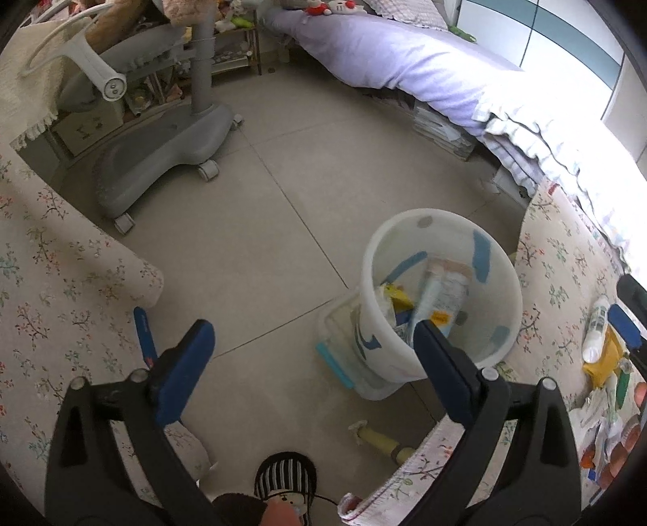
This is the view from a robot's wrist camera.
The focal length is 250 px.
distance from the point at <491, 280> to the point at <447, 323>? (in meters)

I'd say 0.08 m.

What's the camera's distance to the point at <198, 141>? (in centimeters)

Maybe 65 cm.

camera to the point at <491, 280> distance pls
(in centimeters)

The point at <491, 280> sits about 24 cm away.

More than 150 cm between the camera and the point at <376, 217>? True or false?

false

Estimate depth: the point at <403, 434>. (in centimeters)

37 cm or so.

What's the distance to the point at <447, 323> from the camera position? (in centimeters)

Estimated at 28 cm.

